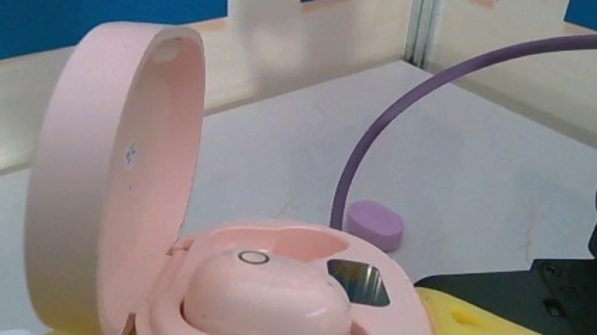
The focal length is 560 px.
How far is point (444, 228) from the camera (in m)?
0.571
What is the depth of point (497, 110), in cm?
81.5
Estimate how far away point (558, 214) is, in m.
0.602
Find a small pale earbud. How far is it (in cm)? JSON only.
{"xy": [258, 299], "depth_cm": 6.4}
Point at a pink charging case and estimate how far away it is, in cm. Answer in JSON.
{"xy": [130, 251], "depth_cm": 7.9}
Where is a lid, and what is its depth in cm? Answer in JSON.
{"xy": [96, 247], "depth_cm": 5.4}
